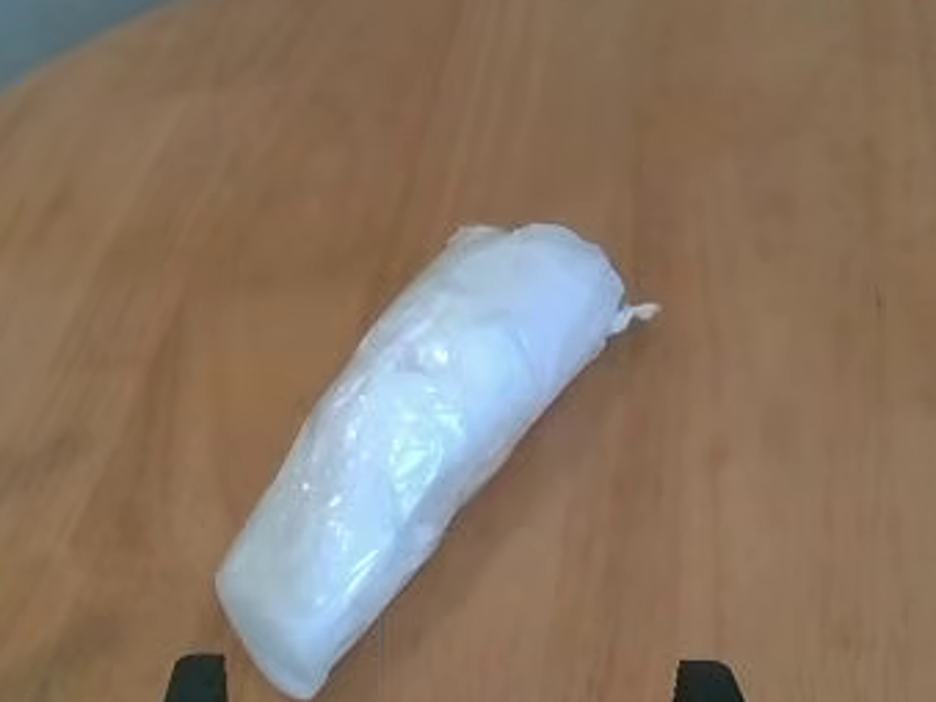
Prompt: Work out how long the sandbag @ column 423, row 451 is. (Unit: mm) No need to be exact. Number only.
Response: 134

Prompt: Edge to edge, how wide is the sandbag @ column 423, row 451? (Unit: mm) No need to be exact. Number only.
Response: 44

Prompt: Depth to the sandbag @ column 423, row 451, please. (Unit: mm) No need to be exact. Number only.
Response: 258

